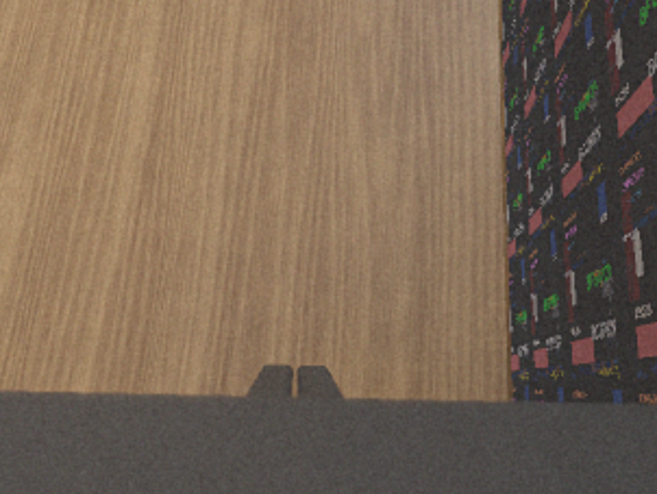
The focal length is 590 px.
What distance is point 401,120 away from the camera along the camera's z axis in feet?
0.860

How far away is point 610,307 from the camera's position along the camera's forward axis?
0.518 meters

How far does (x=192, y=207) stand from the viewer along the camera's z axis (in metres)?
0.264

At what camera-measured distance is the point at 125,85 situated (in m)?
0.281

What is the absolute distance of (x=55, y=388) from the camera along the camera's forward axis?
25.3 centimetres

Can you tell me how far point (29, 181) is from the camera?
27.5 centimetres

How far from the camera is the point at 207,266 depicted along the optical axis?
25.7 cm

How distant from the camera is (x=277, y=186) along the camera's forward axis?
262mm

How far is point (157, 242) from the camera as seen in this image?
0.262 metres
